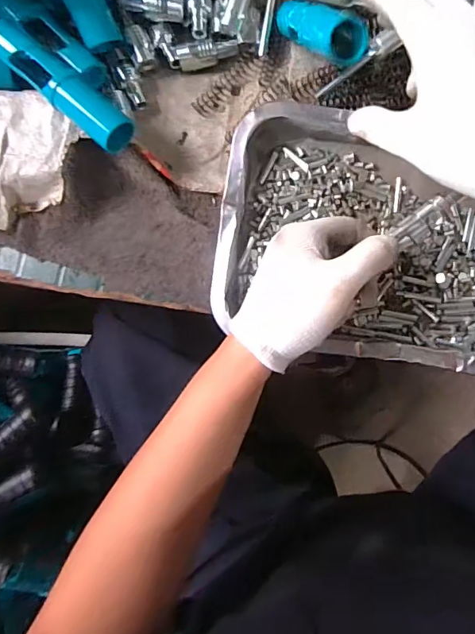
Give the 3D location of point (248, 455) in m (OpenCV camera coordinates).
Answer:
(0.017, 0.157, 0.543)

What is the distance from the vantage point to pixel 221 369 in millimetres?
297

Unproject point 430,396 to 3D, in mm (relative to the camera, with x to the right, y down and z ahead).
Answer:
(388, 156, 872)

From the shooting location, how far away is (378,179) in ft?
1.143

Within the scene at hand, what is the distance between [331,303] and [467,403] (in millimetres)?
725

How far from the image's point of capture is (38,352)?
610mm

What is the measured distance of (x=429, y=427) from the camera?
34.48 inches

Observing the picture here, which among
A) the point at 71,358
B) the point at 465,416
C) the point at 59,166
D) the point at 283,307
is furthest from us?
the point at 465,416

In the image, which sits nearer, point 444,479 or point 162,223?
point 162,223

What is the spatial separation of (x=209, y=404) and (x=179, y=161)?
0.695 feet

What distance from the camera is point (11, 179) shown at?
374 mm

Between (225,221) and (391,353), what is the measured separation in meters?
0.161

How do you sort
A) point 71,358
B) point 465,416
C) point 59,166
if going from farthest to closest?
1. point 465,416
2. point 71,358
3. point 59,166

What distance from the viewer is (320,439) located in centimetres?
87.4

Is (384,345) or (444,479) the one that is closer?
(384,345)

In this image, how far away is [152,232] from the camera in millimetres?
390

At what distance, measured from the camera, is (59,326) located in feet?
2.830

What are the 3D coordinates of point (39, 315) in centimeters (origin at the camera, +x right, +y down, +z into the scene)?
(-33.4, -0.8, 85.4)

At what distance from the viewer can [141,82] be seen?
395 mm

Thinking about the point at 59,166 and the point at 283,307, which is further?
the point at 59,166

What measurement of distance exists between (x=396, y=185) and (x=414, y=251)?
0.182 ft

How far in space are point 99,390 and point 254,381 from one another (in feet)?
0.965

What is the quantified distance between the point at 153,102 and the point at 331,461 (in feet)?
2.340
